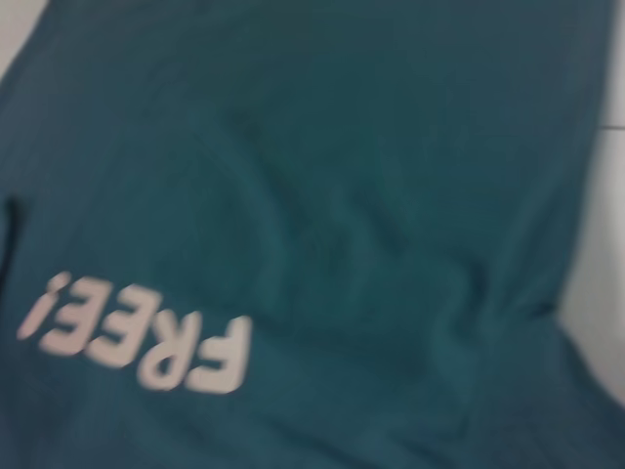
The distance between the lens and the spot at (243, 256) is 39.4 centimeters.
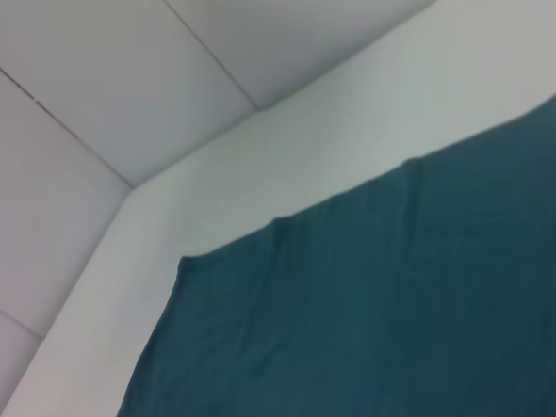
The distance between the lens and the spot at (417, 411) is 38.7 centimeters.
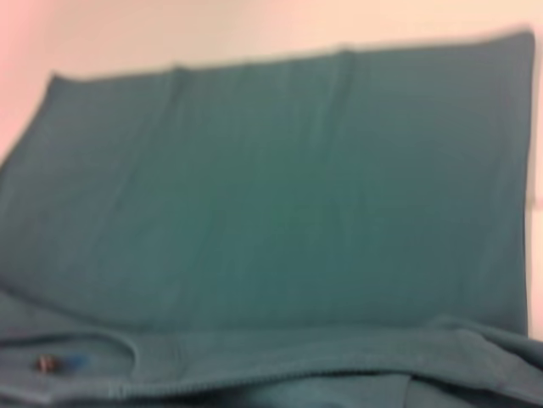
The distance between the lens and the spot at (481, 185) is 36.4 centimeters.
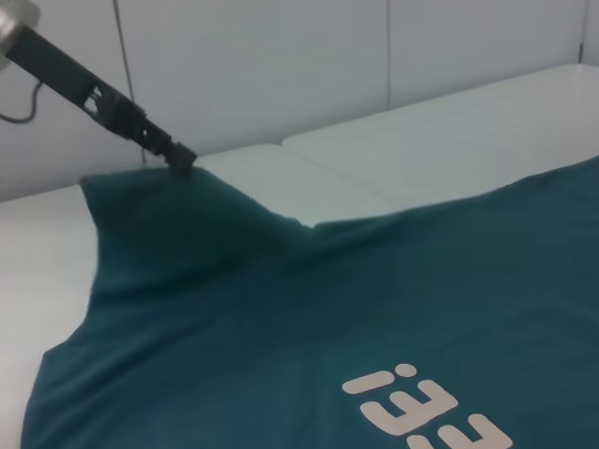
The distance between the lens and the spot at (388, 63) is 102.1 centimeters.
